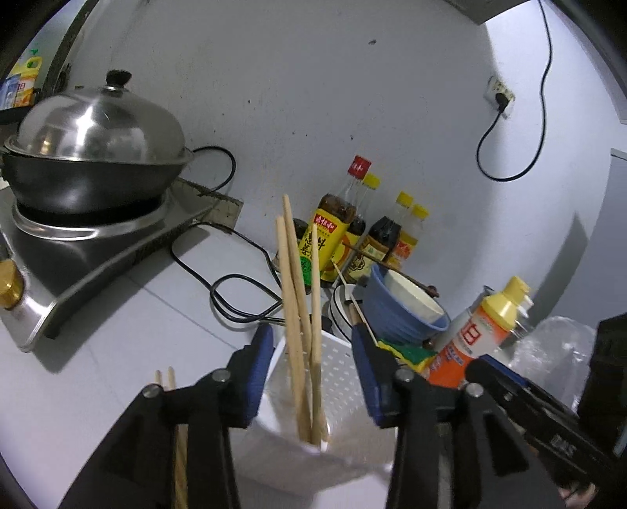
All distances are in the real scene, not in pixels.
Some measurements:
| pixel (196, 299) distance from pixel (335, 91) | 45.9 centimeters |
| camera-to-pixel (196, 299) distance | 30.7 centimeters |
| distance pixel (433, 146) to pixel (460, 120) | 10.6 centimeters |
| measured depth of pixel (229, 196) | 49.4 centimeters |
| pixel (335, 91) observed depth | 39.1 centimeters |
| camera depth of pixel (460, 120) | 38.9 centimeters |
